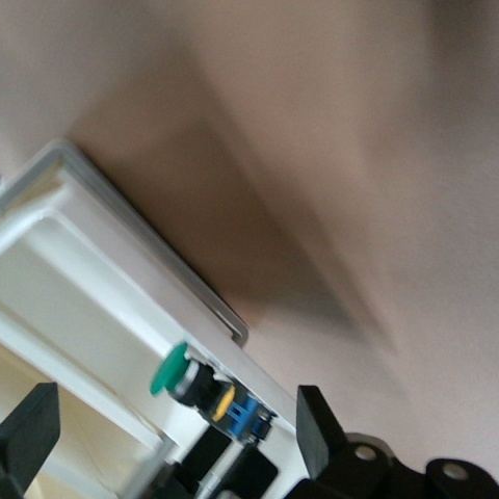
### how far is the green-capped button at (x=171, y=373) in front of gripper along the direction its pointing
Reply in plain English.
3.4 inches or so.

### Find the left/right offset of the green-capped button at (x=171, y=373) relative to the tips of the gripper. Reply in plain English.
It comes to 0.4 inches left.

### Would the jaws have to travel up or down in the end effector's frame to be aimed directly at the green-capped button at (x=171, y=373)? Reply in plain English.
Shift down.

